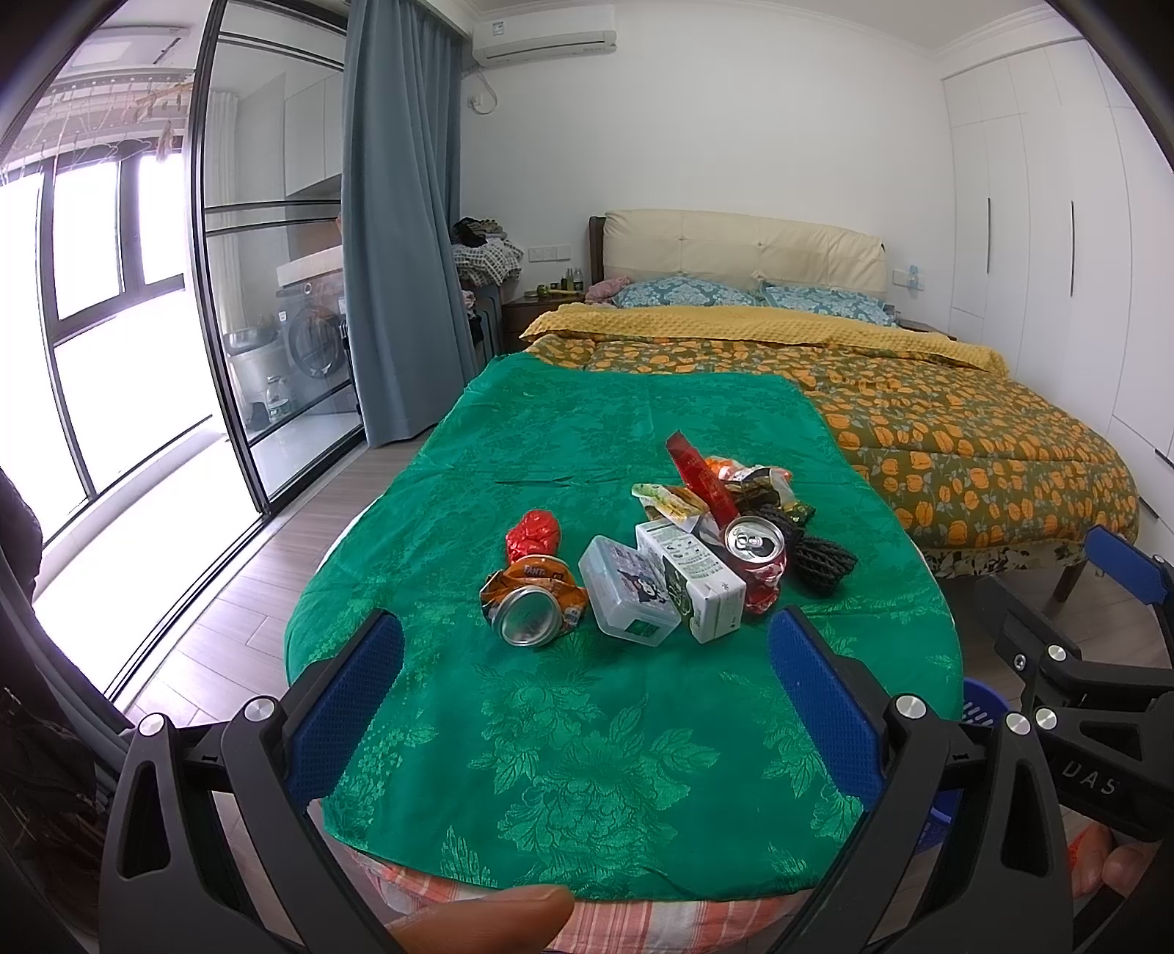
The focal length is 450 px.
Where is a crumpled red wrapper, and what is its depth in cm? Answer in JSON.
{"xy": [533, 533], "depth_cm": 42.8}
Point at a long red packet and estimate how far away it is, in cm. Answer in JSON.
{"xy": [700, 473], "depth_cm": 44.2}
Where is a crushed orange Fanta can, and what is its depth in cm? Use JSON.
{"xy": [529, 605], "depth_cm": 32.8}
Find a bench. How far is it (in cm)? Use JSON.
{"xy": [456, 734], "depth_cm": 27.0}
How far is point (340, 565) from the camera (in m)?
0.436
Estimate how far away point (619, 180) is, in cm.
212.8
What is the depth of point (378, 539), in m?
0.480
